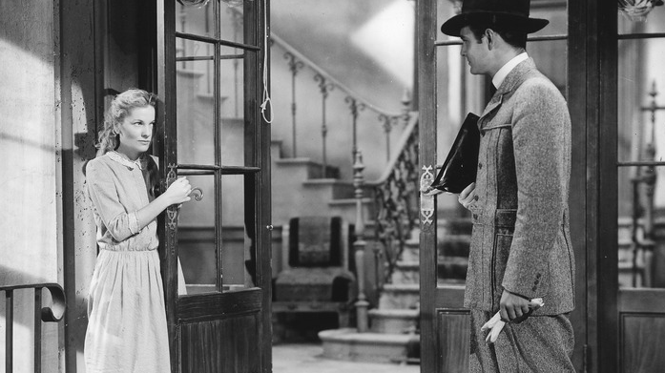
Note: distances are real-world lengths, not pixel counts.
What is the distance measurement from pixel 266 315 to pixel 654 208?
13.3 ft

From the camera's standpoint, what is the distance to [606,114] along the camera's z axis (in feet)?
14.0

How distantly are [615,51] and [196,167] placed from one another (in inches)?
79.7

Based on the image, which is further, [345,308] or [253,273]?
[345,308]

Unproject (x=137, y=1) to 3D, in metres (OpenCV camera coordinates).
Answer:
(-0.84, -0.80, 3.94)

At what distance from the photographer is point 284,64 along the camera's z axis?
30.4 feet

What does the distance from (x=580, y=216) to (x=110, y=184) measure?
2.15m

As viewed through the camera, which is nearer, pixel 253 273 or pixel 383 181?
pixel 253 273

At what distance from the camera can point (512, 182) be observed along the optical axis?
2.58 meters

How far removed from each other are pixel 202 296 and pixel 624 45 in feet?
17.3

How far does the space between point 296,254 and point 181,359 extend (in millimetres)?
3938

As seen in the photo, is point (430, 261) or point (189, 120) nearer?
point (430, 261)

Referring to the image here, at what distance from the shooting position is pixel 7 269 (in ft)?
12.5

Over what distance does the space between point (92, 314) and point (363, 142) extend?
20.0 ft

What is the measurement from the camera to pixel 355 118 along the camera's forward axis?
9.05 meters

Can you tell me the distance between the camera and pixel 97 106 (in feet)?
12.4

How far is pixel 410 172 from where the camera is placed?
804cm

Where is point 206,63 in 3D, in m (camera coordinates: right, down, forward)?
(-1.09, -1.07, 7.90)

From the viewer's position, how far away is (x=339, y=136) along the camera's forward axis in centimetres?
923

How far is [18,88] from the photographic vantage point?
3808mm

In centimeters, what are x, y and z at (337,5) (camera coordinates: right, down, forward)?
(5, -188, 946)
